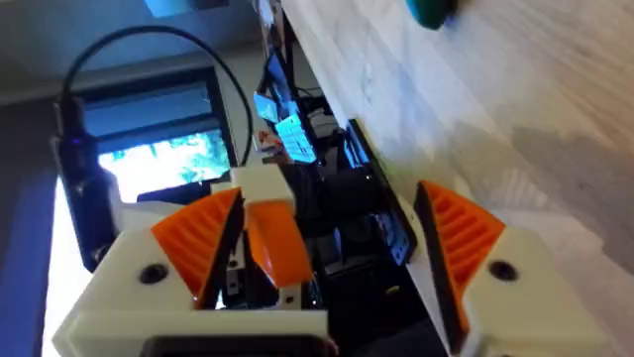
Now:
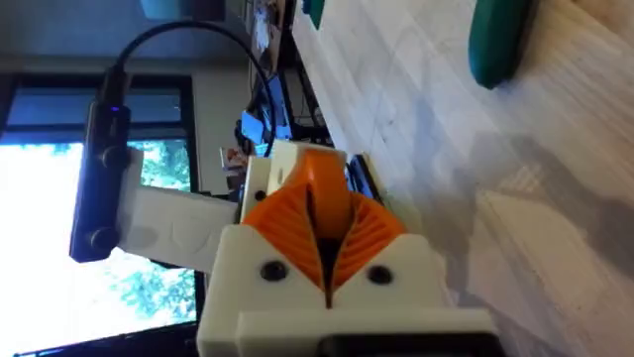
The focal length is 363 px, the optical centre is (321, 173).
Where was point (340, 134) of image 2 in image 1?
[335, 100]
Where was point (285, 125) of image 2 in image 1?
[293, 100]
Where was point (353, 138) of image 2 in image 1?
[345, 103]
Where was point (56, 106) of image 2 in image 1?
[100, 119]
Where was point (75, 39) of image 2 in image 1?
[102, 53]
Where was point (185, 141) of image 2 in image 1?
[220, 131]
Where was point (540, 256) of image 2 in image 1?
[506, 197]
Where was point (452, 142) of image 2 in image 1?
[419, 92]
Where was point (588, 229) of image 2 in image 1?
[541, 163]
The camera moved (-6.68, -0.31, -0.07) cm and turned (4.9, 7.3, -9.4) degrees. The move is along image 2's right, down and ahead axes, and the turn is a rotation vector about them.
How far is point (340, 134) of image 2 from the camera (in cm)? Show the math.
Match in image 1: (335, 100)
Lens distortion: small
Corrected for the turn = (335, 100) rotated by (-4.9, -7.3, 9.4) degrees = (298, 131)
Parallax in x = 298 - 340 = -42 px
Pixels from centre = 298 - 321 = -23 px
Depth = (focal length * move right - pixels from centre * move ahead) / parallax = (363 * (-6.68) - (-23) * (-0.07)) / (-42) = (-2424.84 - 1.61) / (-42) = -2426.45 / (-42) = 57.8 cm
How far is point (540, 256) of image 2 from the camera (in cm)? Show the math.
Match in image 1: (506, 197)
Lens distortion: small
Corrected for the turn = (506, 197) rotated by (-4.9, -7.3, 9.4) degrees = (445, 251)
Parallax in x = 445 - 540 = -95 px
Pixels from centre = 445 - 321 = 124 px
Depth = (focal length * move right - pixels from centre * move ahead) / parallax = (363 * (-6.68) - 124 * (-0.07)) / (-95) = (-2424.84 - (-8.68)) / (-95) = -2416.16 / (-95) = 25.4 cm
